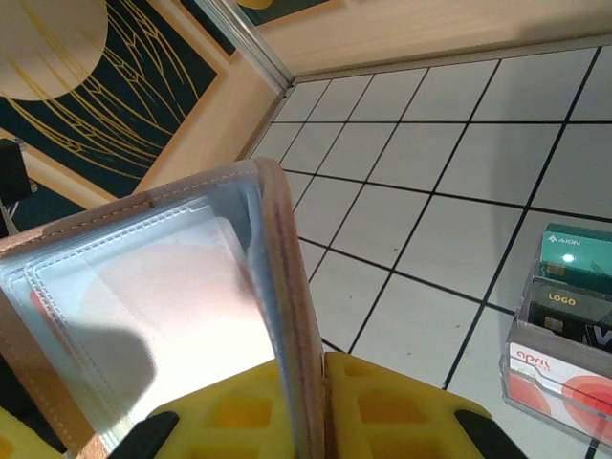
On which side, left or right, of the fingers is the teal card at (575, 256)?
right
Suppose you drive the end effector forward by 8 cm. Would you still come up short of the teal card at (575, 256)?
yes
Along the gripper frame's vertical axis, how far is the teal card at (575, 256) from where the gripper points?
down: 5.2 cm
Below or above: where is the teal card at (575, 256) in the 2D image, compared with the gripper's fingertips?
above
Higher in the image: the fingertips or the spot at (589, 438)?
the fingertips
